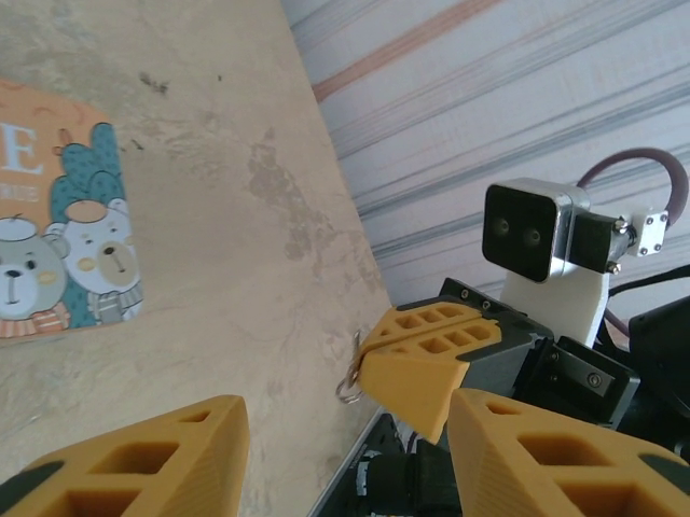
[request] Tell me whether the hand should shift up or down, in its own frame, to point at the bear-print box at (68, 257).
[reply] Go down.
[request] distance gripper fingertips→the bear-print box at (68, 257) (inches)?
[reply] It measures 7.4 inches.
